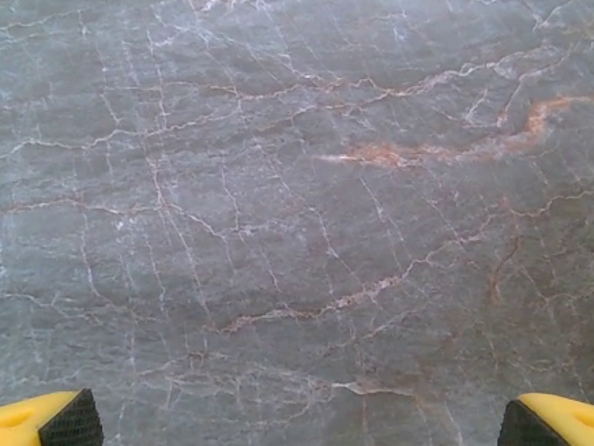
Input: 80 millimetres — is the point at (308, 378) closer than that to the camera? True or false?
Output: false
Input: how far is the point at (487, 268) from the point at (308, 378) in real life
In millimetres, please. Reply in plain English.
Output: The 3D distance between the point at (308, 378) and the point at (487, 268) comes to 74 millimetres.
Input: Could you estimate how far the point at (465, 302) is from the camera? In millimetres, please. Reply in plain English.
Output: Along the camera's viewing axis, the point at (465, 302) is 174 millimetres out.
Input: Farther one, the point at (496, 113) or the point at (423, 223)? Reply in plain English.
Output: Comparing the point at (423, 223) and the point at (496, 113), the more distant object is the point at (496, 113).
